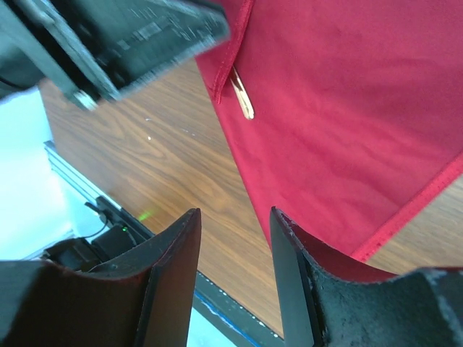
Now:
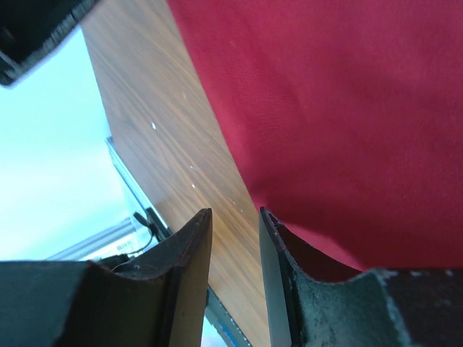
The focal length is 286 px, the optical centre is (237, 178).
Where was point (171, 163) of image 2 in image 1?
[125, 128]
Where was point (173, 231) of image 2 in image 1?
[128, 207]
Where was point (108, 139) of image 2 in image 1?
[47, 143]
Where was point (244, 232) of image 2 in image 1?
[197, 155]
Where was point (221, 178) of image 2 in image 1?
[174, 114]
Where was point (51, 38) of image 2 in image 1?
moved
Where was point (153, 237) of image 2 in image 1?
[105, 226]
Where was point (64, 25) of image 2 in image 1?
moved
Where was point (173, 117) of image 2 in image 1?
hidden
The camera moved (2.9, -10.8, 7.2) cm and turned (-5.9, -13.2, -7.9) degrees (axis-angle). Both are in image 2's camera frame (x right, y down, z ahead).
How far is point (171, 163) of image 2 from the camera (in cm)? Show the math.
Match in image 1: (125, 128)
Lens distortion: small
With the camera's turn undone = (125, 128) rotated by (5.9, 13.2, 7.9) degrees = (203, 91)
Disparity in y = 91 - 163 = -72 px
Pixels from centre = 91 - 178 = -87 px
Depth = (focal length * move down - pixels from centre * move ahead) / disparity = (286 * (-10.8) - (-87) * 7.2) / (-72) = (-3088.8 - (-626.4)) / (-72) = -2462.4 / (-72) = 34.2 cm
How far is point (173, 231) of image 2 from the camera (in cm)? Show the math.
Match in image 1: (128, 207)
Lens distortion: small
With the camera's turn undone = (128, 207) rotated by (5.9, 13.2, 7.9) degrees = (198, 167)
Disparity in y = 167 - 231 = -64 px
Pixels from centre = 167 - 178 = -11 px
Depth = (focal length * move down - pixels from centre * move ahead) / disparity = (286 * (-10.8) - (-11) * 7.2) / (-64) = (-3088.8 - (-79.2)) / (-64) = -3009.6 / (-64) = 47.0 cm
